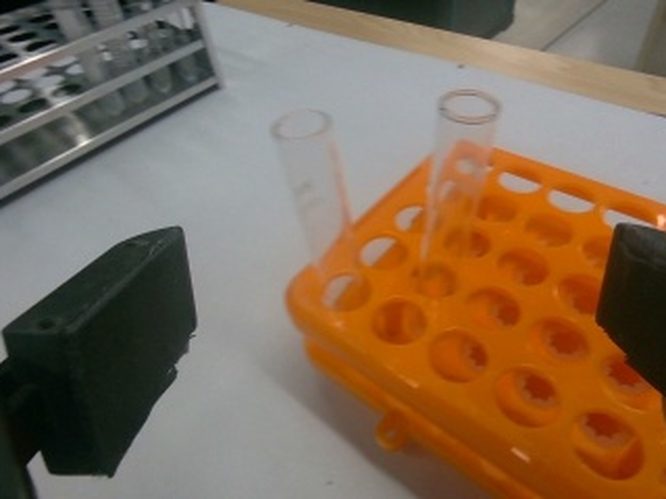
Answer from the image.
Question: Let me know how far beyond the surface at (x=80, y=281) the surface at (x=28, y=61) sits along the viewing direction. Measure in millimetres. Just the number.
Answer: 207

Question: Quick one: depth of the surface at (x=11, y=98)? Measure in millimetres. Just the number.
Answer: 309

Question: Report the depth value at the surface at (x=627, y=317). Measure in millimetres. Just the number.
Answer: 79

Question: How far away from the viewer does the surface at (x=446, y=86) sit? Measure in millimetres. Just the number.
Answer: 348

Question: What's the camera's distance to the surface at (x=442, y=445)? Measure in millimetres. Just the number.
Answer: 146

